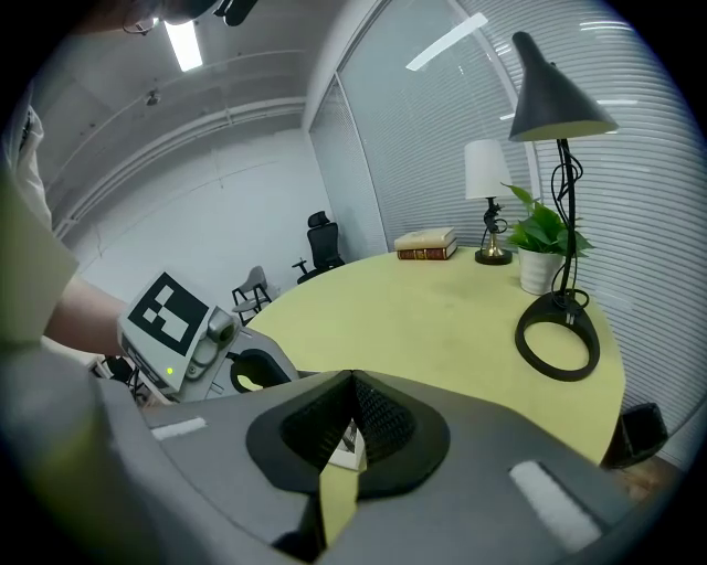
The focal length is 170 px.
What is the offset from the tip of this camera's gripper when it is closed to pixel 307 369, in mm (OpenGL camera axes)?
(-72, -93, -162)

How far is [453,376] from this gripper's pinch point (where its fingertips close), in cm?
17.2

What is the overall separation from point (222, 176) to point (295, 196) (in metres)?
1.12

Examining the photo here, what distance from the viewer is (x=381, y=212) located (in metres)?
1.32

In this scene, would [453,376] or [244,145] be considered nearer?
[453,376]

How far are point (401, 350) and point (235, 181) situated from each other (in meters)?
2.79

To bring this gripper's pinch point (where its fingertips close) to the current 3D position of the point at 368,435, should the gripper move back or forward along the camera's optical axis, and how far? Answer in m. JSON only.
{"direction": "back", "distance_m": 0.025}

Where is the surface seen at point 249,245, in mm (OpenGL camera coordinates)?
(-1461, 569, -2093)

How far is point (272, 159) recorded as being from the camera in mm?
1916

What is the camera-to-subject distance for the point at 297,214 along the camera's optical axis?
2238 mm

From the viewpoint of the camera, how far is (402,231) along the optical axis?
1.19 meters

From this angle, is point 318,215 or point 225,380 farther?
point 318,215

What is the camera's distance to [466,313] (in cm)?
28.3

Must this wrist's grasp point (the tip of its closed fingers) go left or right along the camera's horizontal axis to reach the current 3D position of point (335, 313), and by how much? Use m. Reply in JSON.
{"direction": "left", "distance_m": 0.039}

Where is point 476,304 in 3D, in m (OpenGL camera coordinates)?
(0.257, -0.038, -0.299)

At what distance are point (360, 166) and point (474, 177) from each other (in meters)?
1.20

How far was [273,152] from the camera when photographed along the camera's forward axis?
74.56 inches

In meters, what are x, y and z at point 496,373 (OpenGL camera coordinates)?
(0.185, -0.113, -0.160)

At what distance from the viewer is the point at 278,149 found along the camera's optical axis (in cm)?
190.6

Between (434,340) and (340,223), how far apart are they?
2.19 meters

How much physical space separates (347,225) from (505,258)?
1.85 meters

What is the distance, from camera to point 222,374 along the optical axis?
12.0 cm

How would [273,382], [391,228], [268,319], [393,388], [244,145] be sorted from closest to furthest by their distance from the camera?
[393,388] → [273,382] → [268,319] → [391,228] → [244,145]

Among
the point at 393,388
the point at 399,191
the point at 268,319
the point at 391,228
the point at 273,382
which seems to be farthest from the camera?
the point at 391,228

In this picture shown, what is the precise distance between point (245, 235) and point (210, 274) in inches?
30.08

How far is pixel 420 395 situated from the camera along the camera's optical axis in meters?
0.07

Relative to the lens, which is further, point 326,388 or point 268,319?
point 268,319
